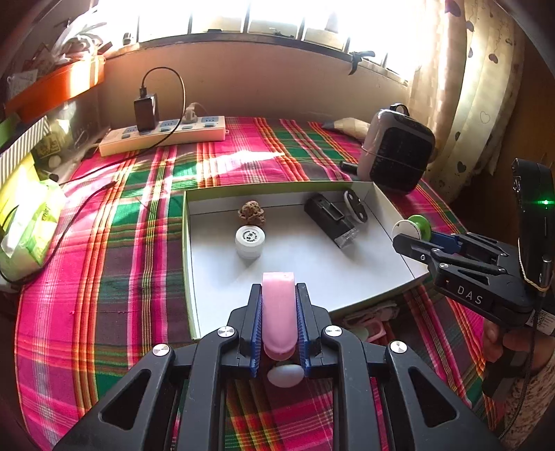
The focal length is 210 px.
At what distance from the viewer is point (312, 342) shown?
0.07m

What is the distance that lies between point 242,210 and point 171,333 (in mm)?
129

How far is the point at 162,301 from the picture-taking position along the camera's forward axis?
0.16 m

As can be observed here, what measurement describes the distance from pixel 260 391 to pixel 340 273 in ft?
0.44

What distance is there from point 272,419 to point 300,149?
0.40 meters

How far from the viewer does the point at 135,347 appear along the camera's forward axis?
126 millimetres

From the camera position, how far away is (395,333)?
169mm

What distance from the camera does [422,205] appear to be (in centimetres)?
33.2

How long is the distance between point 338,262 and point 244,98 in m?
0.48

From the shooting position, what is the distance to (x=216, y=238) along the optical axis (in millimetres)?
207

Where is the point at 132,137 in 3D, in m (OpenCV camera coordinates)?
(-0.261, -0.178, 0.290)

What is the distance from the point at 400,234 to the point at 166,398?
7.83 inches

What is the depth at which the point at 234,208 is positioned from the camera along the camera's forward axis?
0.23 metres

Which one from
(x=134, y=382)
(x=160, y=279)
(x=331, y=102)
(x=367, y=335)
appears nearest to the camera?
(x=134, y=382)

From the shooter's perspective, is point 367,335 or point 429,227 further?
point 429,227

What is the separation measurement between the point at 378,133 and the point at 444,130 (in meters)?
0.31

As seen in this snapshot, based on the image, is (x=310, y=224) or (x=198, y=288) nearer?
(x=198, y=288)

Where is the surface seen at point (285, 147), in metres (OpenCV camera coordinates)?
(0.015, -0.161, 0.368)

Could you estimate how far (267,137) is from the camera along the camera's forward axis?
0.39 metres

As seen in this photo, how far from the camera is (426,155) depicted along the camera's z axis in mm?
258

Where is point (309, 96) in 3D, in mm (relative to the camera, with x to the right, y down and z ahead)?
(90, -386, 496)

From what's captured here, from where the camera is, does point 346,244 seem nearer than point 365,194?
Yes

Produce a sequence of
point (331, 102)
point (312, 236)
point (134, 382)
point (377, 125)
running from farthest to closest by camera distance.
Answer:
point (331, 102), point (377, 125), point (312, 236), point (134, 382)
